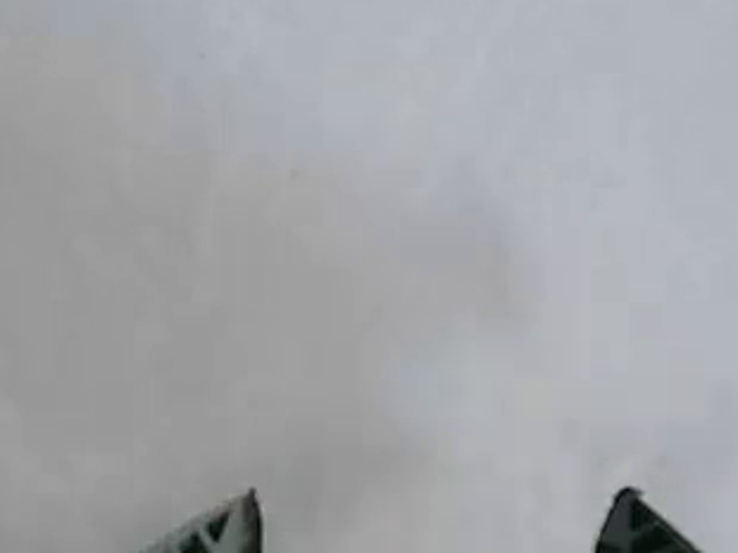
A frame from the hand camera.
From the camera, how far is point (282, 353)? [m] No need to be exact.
0.16
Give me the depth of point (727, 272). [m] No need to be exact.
0.17
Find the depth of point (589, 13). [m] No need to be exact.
0.18
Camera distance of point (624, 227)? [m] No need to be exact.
0.17
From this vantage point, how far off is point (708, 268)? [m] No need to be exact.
0.17
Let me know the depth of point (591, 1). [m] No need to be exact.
0.18
